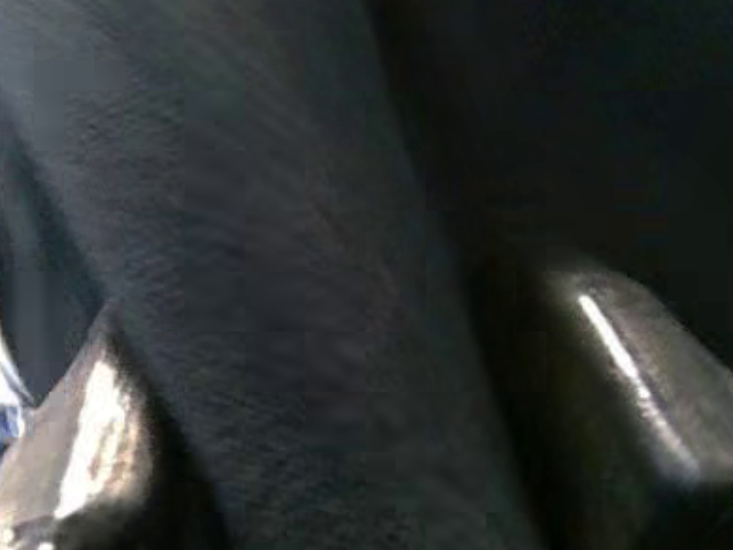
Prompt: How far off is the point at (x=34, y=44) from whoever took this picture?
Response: 0.061 m

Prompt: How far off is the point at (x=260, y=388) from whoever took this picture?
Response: 0.057 m

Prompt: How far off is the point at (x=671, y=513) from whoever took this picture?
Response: 0.059 m

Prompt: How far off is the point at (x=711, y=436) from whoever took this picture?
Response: 0.060 m

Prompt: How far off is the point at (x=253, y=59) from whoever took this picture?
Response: 0.061 m

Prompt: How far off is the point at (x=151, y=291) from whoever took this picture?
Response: 0.058 m

